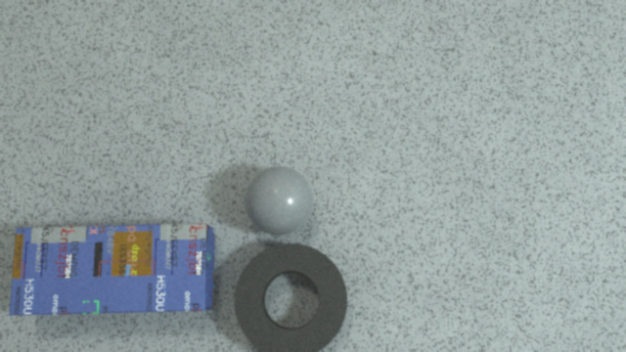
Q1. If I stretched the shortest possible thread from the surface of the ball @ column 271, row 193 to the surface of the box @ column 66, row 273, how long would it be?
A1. Around 2.2 centimetres

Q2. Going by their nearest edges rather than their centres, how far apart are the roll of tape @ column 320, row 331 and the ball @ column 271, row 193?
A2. Around 0.5 centimetres

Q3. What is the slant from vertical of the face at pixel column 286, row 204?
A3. Around 67 degrees

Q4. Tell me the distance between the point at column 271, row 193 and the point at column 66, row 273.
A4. Around 11.9 centimetres

